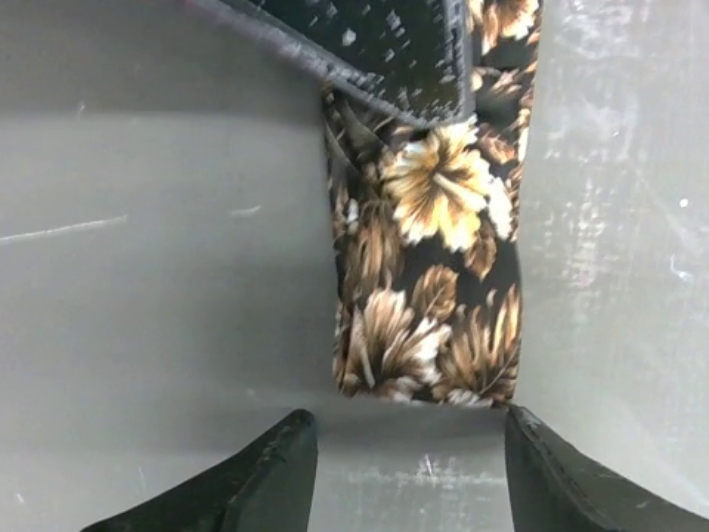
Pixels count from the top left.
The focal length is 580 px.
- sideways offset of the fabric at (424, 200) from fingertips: right 0.3cm
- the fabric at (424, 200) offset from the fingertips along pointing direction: 1.4cm
